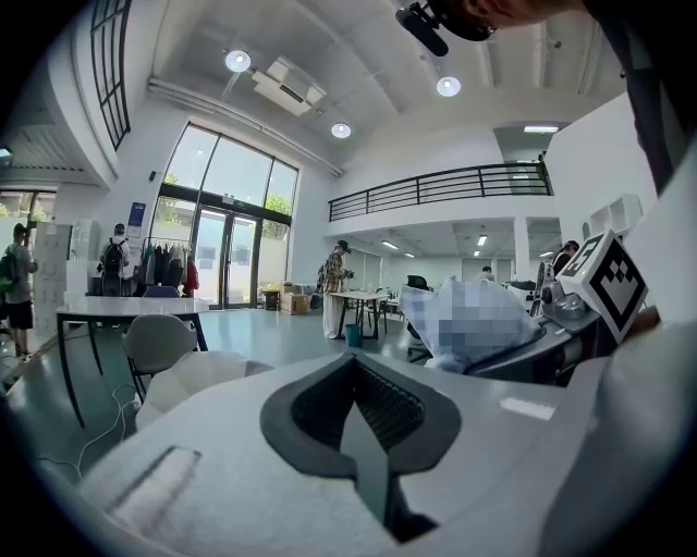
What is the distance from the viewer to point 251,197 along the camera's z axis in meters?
3.776

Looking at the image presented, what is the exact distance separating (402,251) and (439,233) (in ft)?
7.261

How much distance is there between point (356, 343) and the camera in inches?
88.76

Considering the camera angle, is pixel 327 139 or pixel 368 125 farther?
pixel 327 139

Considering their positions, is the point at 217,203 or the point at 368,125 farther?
the point at 368,125

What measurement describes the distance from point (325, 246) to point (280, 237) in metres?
1.497

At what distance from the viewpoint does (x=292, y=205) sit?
15.552 feet

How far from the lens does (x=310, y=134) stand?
4.276m

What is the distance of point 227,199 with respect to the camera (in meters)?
3.267

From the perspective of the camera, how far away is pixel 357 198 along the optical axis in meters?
4.717

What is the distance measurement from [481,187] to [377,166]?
2.892 meters

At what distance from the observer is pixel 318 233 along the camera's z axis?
5.228 metres

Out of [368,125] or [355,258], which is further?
[355,258]

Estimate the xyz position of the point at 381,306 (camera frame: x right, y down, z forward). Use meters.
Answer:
(0.634, 0.637, 3.296)

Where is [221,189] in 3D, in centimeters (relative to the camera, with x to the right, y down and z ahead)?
(-314.2, -208.5, 315.0)

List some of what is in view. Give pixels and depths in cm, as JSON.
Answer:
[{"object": "railed gallery", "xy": [436, 186], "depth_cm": 334.9}]

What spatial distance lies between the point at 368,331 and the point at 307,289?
7.682ft

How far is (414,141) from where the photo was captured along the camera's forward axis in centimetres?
364.1
